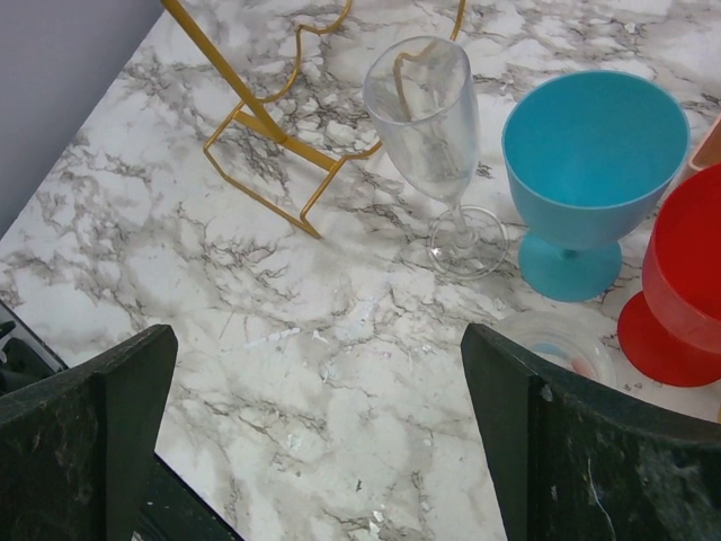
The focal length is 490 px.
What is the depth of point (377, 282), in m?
0.440
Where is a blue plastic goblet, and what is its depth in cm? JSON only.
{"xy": [595, 141], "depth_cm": 28.4}
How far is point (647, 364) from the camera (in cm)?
34.4
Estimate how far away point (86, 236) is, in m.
0.599
